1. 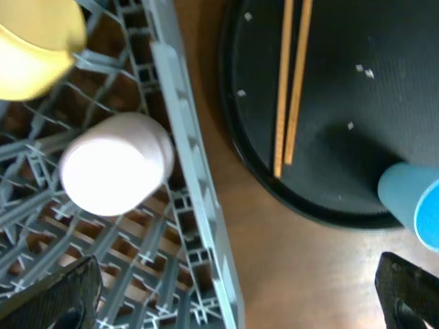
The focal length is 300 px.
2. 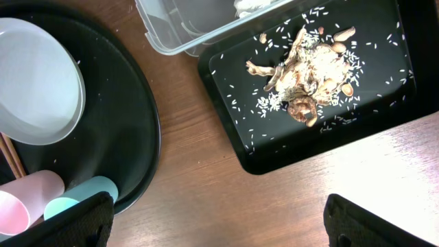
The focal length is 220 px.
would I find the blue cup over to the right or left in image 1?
Right.

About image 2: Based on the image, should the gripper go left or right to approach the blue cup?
Left.

